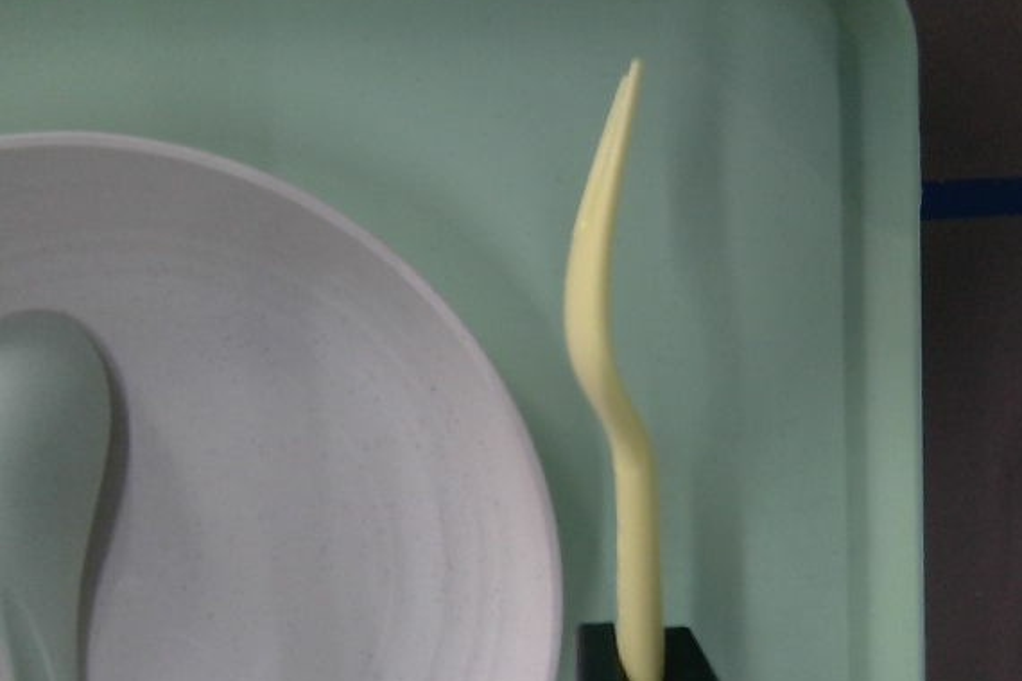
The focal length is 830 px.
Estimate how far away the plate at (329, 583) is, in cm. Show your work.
Physical span ~ 9.2 cm
Edge pixels: (110, 481), (512, 401)
Span in pixels = sqrt((512 - 110)**2 + (481 - 401)**2) = 410 px
Depth = focal length * physical span / span in pixels = 830 * 9.2 / 410 = 18.6 cm
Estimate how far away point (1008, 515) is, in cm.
21.5
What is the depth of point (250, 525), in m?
0.192
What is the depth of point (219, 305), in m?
0.186
